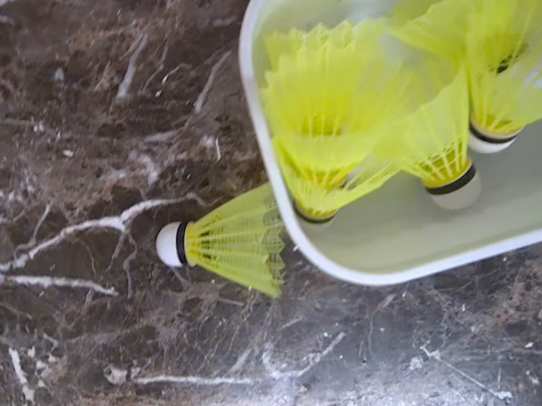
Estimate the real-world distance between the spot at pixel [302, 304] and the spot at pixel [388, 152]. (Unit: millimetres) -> About 105 millimetres apart.
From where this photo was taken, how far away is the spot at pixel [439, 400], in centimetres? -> Somewhere near 30.5 centimetres.
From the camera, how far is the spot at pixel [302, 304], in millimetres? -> That's 292 millimetres.
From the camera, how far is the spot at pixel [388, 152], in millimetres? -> 254 millimetres.
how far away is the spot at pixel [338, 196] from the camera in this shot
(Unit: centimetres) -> Around 23.5 centimetres.
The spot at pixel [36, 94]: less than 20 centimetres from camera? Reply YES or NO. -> NO
